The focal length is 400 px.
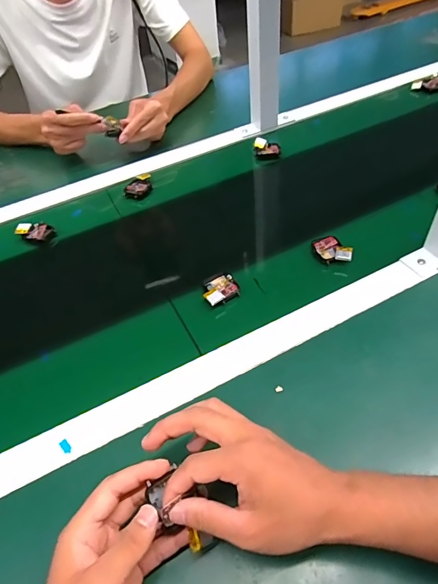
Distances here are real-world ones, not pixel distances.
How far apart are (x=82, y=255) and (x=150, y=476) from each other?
0.931 metres

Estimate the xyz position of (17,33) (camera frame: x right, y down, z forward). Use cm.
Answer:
(-41.1, -52.8, 80.8)

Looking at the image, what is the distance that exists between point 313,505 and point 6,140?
2.776ft

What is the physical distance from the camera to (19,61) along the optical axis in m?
0.841

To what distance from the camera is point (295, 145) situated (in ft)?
2.574

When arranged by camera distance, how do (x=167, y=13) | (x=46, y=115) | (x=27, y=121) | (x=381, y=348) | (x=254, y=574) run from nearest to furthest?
(x=254, y=574) → (x=381, y=348) → (x=46, y=115) → (x=27, y=121) → (x=167, y=13)

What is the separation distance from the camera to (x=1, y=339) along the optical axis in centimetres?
112.2

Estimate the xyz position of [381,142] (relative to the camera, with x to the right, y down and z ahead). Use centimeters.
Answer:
(24.0, -22.1, 58.1)

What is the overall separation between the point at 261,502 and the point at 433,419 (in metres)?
0.206

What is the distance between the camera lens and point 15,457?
0.387 m

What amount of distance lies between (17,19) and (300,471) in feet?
3.167

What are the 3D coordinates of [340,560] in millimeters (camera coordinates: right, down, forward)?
(94, 207, 306)

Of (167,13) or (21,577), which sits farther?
(167,13)

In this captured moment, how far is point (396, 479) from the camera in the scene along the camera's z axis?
0.292 meters

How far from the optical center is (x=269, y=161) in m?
0.711

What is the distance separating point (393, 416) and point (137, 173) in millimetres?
539

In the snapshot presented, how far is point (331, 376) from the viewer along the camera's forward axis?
412 mm

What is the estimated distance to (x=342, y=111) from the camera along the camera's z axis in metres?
0.771

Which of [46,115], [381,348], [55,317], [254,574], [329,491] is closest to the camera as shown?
[329,491]

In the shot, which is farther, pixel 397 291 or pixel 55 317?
pixel 55 317

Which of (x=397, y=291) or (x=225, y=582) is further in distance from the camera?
(x=397, y=291)

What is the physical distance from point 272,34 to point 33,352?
101.9cm

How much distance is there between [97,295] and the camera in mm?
1180
